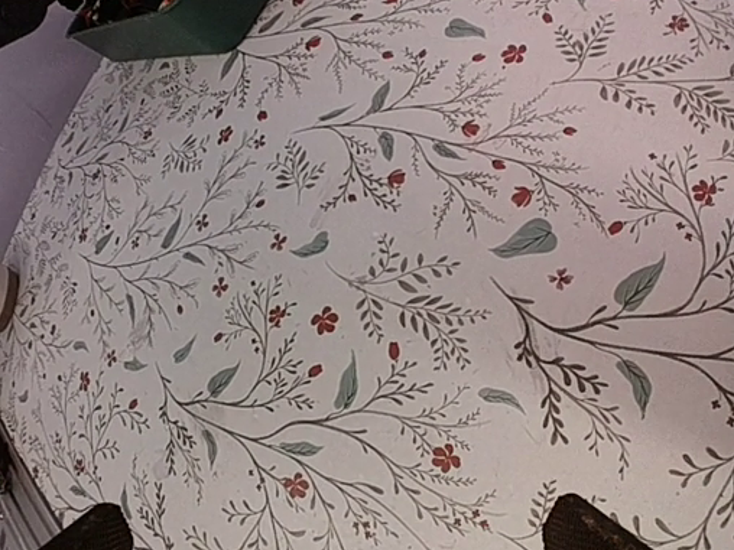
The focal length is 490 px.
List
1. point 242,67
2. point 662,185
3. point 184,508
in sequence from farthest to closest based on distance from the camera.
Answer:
point 242,67 → point 184,508 → point 662,185

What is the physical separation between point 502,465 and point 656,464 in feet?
0.236

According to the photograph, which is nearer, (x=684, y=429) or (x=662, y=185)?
(x=684, y=429)

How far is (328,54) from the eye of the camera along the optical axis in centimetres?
35.6

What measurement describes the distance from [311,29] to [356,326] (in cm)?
26.1

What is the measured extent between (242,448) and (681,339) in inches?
9.74

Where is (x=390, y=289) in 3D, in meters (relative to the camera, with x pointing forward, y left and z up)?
(0.268, -0.013, -0.008)

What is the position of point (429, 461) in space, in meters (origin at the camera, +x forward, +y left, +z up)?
(0.228, -0.031, -0.090)

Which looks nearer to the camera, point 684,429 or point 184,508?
point 684,429

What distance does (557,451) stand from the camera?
20.2 cm

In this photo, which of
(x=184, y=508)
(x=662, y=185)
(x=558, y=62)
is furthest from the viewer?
(x=184, y=508)

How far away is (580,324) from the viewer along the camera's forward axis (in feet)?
0.706

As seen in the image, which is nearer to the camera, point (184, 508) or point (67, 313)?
point (184, 508)

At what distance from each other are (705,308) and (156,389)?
347 mm

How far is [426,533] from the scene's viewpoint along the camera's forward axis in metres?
0.216

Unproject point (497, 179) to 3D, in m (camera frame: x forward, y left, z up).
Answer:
(0.258, -0.071, 0.051)

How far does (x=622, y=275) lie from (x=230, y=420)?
0.238 m

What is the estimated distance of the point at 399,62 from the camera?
1.043 ft

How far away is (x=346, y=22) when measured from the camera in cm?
36.0

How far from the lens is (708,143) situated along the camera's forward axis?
0.206m

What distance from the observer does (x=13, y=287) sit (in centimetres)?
50.8

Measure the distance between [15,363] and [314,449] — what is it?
1.420 feet

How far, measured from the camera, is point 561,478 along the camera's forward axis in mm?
197
